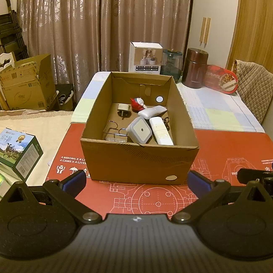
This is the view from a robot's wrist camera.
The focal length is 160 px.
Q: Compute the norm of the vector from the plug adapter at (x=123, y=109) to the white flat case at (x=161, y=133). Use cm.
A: 15 cm
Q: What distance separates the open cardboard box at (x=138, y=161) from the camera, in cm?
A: 29 cm
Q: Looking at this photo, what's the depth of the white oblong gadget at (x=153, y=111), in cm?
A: 49 cm
